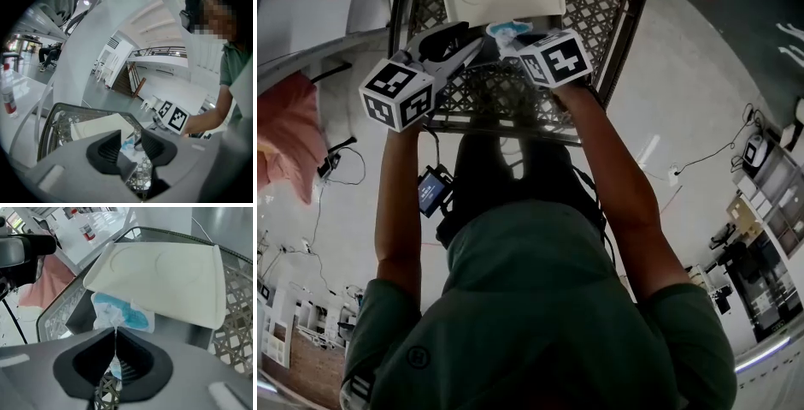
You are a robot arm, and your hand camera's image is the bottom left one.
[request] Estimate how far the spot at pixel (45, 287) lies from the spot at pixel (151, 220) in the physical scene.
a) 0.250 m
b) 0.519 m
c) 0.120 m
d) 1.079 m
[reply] d) 1.079 m
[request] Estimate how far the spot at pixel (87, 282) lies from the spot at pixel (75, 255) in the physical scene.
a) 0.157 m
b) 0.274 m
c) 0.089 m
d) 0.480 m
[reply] d) 0.480 m
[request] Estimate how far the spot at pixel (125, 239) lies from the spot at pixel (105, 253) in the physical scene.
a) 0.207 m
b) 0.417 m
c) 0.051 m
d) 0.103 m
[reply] a) 0.207 m
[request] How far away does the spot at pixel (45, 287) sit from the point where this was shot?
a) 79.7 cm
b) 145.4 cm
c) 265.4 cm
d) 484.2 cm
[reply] a) 79.7 cm
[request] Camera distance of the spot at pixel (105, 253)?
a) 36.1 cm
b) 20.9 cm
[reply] b) 20.9 cm
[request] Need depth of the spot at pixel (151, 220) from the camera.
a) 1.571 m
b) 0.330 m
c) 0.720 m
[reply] b) 0.330 m
